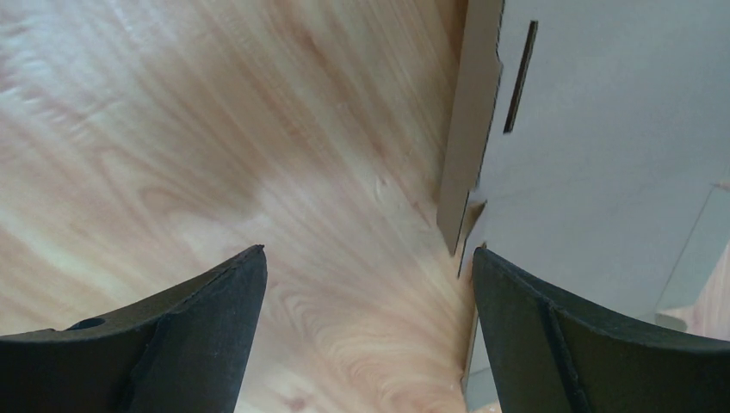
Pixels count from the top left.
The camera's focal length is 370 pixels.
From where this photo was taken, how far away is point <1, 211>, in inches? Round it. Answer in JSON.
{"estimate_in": 5}
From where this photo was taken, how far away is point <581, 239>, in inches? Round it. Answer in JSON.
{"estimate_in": 10}
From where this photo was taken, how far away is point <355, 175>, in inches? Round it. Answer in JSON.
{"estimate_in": 7}
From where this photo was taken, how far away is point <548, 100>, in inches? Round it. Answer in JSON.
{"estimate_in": 7}
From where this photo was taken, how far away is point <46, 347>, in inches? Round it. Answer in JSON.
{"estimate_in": 2}
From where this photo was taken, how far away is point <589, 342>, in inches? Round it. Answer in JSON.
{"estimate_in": 3}
